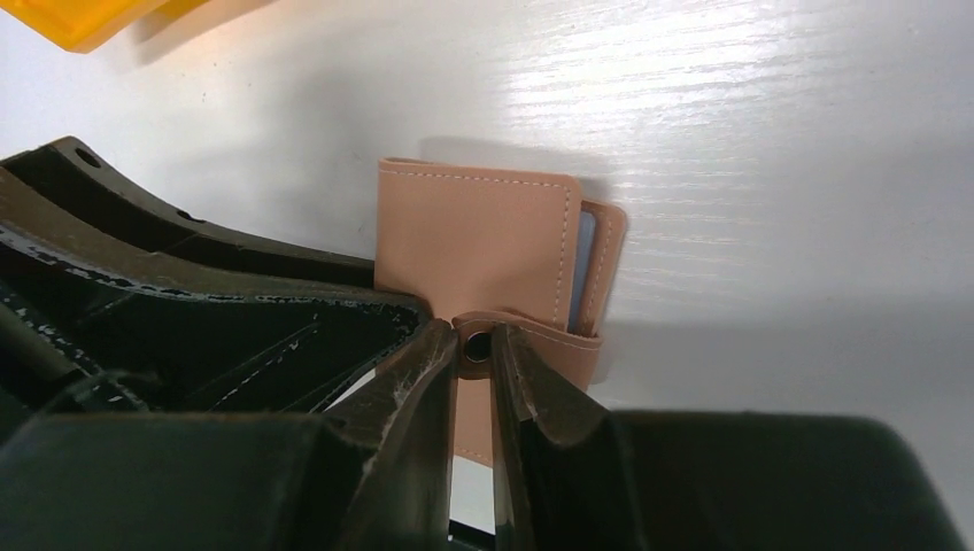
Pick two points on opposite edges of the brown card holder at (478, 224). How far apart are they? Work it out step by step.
Actual span ≈ 8.0 cm
Edges: (377, 240), (609, 289)
Apparent span = √((609 - 377)² + (289 - 240)²) = 237 px
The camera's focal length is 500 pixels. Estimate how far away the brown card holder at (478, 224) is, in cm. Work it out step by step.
Depth = focal length · actual span / apparent span = 500 · 8.0 / 237 = 16.9 cm
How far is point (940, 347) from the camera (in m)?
0.117
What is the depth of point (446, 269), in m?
0.167
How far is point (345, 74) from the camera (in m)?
0.192
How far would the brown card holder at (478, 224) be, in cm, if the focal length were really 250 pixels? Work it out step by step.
Depth = focal length · actual span / apparent span = 250 · 8.0 / 237 = 8.4 cm
